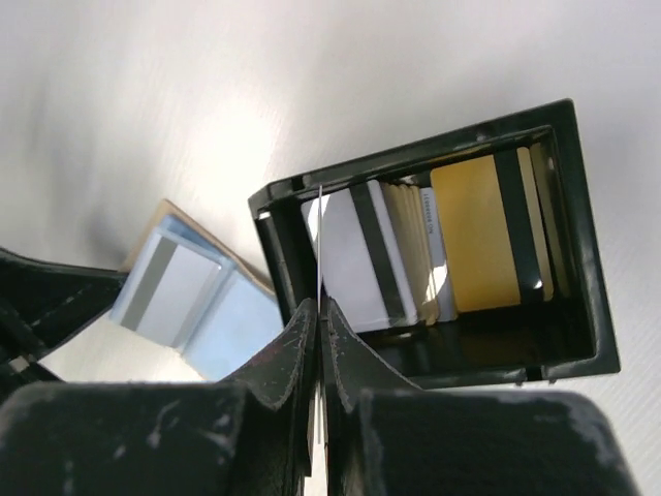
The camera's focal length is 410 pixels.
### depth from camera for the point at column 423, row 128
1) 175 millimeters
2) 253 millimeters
2

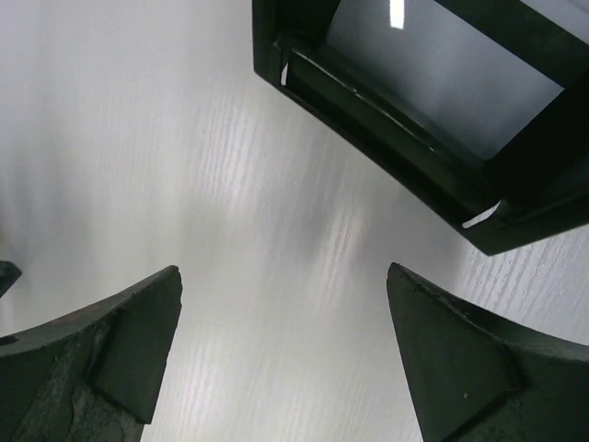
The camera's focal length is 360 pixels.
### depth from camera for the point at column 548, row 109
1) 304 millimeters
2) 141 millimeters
2

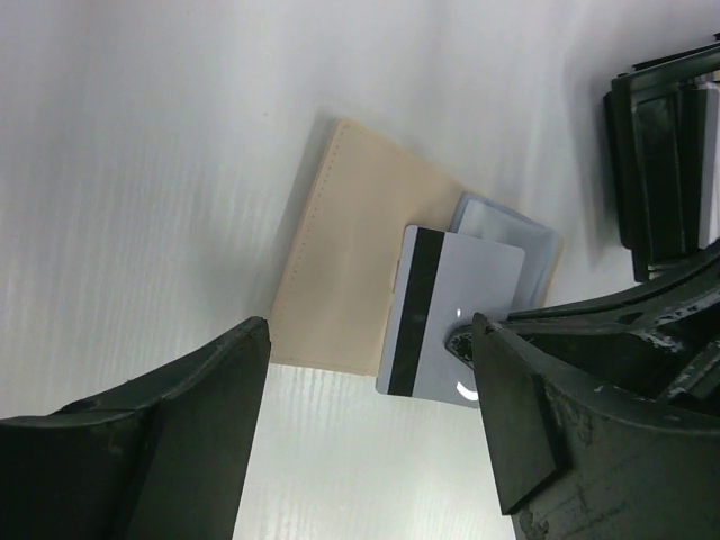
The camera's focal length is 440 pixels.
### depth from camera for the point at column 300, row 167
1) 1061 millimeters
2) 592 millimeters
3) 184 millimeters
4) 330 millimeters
3

